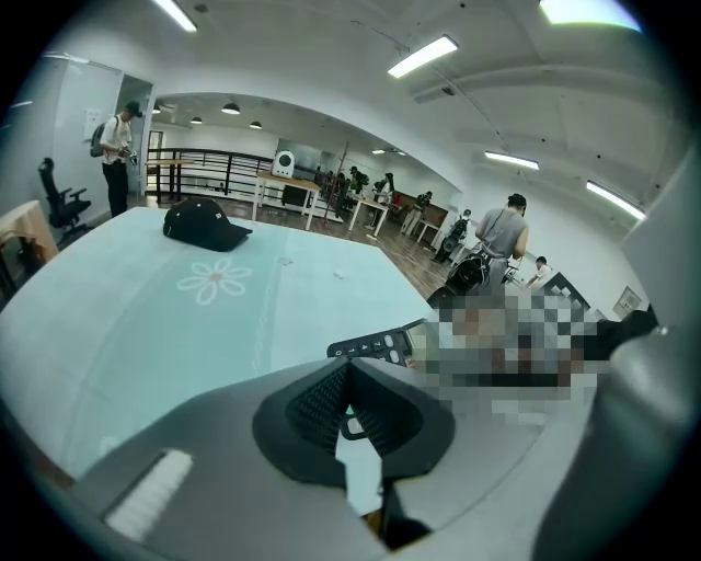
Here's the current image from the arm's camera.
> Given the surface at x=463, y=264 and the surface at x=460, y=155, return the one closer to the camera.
surface at x=463, y=264
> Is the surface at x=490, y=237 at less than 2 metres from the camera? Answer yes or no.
yes
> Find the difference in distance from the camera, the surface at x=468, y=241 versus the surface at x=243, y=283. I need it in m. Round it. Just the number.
3.8
